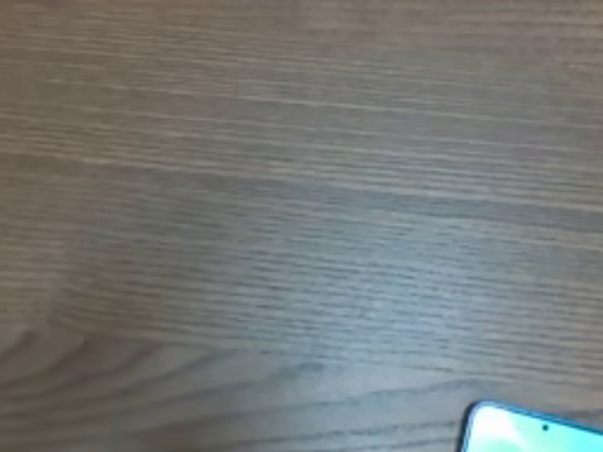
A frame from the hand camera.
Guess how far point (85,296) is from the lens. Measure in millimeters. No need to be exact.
390

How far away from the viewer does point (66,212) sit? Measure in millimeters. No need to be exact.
398

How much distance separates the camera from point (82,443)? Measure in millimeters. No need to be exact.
376

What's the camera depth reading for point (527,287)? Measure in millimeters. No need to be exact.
412

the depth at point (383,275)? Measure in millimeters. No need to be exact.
407

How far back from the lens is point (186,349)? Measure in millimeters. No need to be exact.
390

